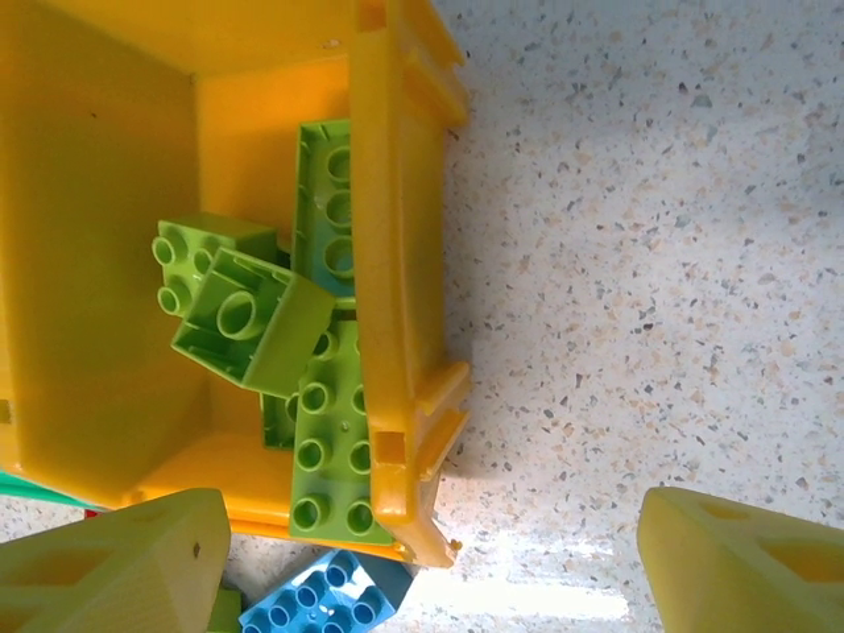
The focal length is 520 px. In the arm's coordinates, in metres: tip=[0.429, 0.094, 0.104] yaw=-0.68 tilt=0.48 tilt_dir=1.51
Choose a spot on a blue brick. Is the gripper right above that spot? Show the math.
Blue brick: at (323, 600)
Spot straight below the gripper: (506, 400)
Error right in the picture ≈ -0.066 m
Error up in the picture ≈ -0.076 m
Picture right, in the arm's axes = (cos(yaw), sin(yaw)) = (cos(-0.68), sin(-0.68)) = (0.778, -0.629)
Picture up, in the arm's axes = (-sin(yaw), cos(yaw)) = (0.629, 0.778)
Move = error right × picture right + error up × picture up = -0.066 × (0.778, -0.629) + (-0.076) × (0.629, 0.778) = (-0.099, -0.018) m
New position = tip + move = (0.429, 0.094) + (-0.099, -0.018) = (0.330, 0.076) m
Distance to move = √((-0.099)² + (-0.018)²) = 0.101 m
Lined up (within 0.02 m)? 0.101 ≥ 0.02, so no
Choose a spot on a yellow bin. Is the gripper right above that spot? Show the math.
Yellow bin: at (396, 264)
Spot straight below the gripper: (506, 400)
Error right in the picture ≈ -0.011 m
Error up in the picture ≈ 0.045 m
Picture right, in the arm's axes = (cos(yaw), sin(yaw)) = (cos(-0.68), sin(-0.68)) = (0.778, -0.629)
Picture up, in the arm's axes = (-sin(yaw), cos(yaw)) = (0.629, 0.778)
Move = error right × picture right + error up × picture up = -0.011 × (0.778, -0.629) + 0.045 × (0.629, 0.778) = (0.020, 0.042) m
New position = tip + move = (0.429, 0.094) + (0.020, 0.042) = (0.449, 0.136) m
Distance to move = √(0.020² + 0.042²) = 0.047 m
Lined up (within 0.02 m)? 0.047 ≥ 0.02, so no
